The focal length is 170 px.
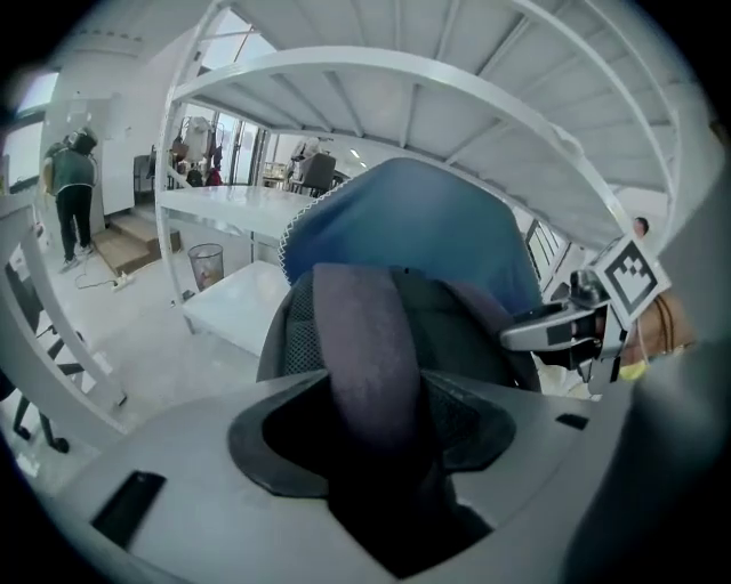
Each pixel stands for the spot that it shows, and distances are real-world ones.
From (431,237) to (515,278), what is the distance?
0.649ft

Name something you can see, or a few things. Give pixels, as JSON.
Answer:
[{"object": "strap", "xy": [363, 354]}]

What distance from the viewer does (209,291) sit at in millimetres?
685

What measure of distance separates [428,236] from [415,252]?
0.034 metres

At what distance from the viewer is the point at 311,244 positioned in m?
0.247

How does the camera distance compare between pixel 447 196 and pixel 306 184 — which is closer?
pixel 447 196

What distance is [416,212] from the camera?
248 mm

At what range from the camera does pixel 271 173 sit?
4.504 meters

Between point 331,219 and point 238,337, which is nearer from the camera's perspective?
point 331,219

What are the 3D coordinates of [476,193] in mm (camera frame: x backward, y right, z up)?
(-248, 185, 169)

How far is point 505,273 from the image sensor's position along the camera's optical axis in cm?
27.4

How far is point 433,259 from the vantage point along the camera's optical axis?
0.857 feet

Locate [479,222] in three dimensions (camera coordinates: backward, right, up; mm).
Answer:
(-257, 187, 116)

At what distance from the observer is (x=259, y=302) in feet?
2.482

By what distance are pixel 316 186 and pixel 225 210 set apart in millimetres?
1992

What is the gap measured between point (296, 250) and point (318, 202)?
0.080m

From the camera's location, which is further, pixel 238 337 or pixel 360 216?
pixel 238 337

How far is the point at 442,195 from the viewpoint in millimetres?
245
